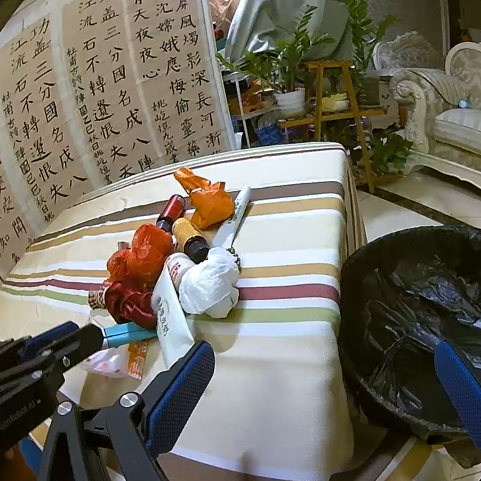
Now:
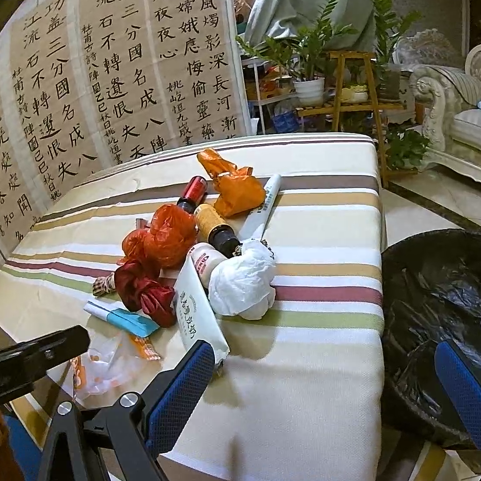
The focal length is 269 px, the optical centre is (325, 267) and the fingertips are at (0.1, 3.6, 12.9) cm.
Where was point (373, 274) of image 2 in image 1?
[329, 272]
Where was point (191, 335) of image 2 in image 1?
[164, 333]
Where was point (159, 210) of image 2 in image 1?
[138, 230]
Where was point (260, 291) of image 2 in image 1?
[222, 291]
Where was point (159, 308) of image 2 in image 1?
[142, 313]
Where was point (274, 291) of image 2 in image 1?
[238, 292]
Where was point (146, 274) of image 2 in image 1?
[129, 288]
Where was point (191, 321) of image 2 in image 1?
[164, 321]
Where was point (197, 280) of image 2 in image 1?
[171, 286]
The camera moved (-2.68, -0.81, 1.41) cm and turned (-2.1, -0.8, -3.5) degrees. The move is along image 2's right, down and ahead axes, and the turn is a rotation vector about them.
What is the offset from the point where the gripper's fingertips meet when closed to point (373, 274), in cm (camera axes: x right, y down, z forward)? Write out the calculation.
In image 1: (329, 272)
Lens distortion: small
With the camera's turn undone = (329, 272) rotated by (2.1, 0.8, 3.5) degrees = (333, 262)
Shift in x = 333 − 373 = -40 px
Pixels from centre = 333 − 325 = 8 px
Depth = (focal length × move right − pixels from centre × move ahead) / shift = (269 × (-2.68) − 8 × 1.41) / (-40) = (-720.92 − 11.28) / (-40) = -732.2 / (-40) = 18.3 cm
Right of the camera = (x − centre x) × depth / focal length = (373 − 325) × 18.3 / 269 = 3.3 cm
Down from the camera = (y − centre y) × depth / focal length = (274 − 267) × 18.3 / 269 = 0.5 cm
Offset = (right, down, depth) − fingertips = (3.3, 0.5, 18.3) − (0.1, 3.6, 12.9) = (3.2, -3.1, 5.4) cm
Would closing now pinch that exact spot? no
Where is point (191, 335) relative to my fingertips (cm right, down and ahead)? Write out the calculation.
In image 1: (164, 333)
Lens distortion: too large to triangulate
Depth by eye ≈ 13.7 cm
Right of the camera ≈ -7.7 cm
Down from the camera ≈ 3.9 cm
Offset = (right, down, depth) − fingertips = (-7.7, 3.9, 13.7) − (0.1, 3.6, 12.9) = (-7.8, 0.3, 0.8) cm
Would closing now pinch that exact spot? no
